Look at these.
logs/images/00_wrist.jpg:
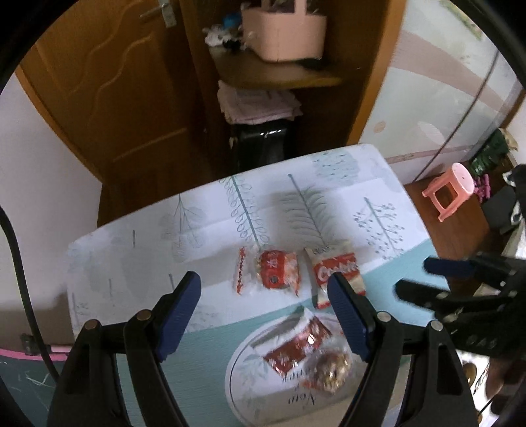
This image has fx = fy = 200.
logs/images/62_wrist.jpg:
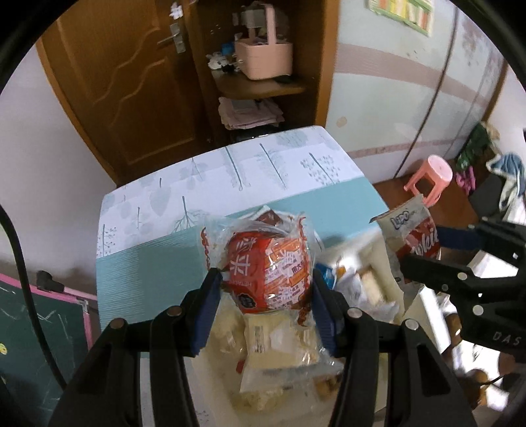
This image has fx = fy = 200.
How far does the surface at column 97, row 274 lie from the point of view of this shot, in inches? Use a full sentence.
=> The surface at column 97, row 274 is at a depth of 13.3 inches.
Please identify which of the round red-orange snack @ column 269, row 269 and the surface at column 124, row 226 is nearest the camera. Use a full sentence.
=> Weighing the round red-orange snack @ column 269, row 269 against the surface at column 124, row 226 for camera distance, the nearer is the round red-orange snack @ column 269, row 269.
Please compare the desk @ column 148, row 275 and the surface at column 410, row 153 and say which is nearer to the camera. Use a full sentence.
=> The nearer to the camera, of the desk @ column 148, row 275 and the surface at column 410, row 153, is the desk @ column 148, row 275.
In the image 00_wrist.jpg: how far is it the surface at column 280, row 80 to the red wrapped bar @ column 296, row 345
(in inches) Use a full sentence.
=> As the crow flies, the surface at column 280, row 80 to the red wrapped bar @ column 296, row 345 is 19.3 inches.
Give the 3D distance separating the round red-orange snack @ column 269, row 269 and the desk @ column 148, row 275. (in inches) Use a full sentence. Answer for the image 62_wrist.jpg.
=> The estimated distance from the desk @ column 148, row 275 to the round red-orange snack @ column 269, row 269 is 13.4 inches.
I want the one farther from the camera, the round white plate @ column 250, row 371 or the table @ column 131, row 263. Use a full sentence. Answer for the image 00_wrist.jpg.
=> From the camera's viewpoint, the farther of the round white plate @ column 250, row 371 and the table @ column 131, row 263 is the table.
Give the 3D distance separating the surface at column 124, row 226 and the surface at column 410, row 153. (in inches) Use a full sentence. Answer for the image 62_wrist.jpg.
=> Measured point to point, the surface at column 124, row 226 and the surface at column 410, row 153 are 60.5 inches apart.
